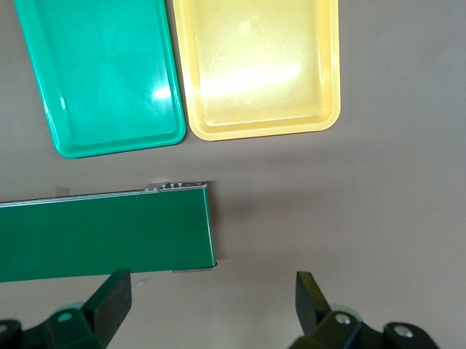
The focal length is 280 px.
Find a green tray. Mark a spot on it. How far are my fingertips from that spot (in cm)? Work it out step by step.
Where the fingertips would meet: pixel (216, 278), depth ≈ 16.4 cm
Green tray: pixel (100, 54), depth ≈ 50.7 cm
Forward = object depth - fingertip depth = 50.7 - 16.4 = 34.3 cm
Right of the fingertips ≈ -23.3 cm
Down from the fingertips ≈ -28.1 cm
Total distance = √(forward² + right² + down²) = √(34.3² + (-23.3)² + (-28.1)²) = 50.1 cm
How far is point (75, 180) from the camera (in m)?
0.563
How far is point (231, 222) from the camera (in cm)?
56.8
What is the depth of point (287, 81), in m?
0.503
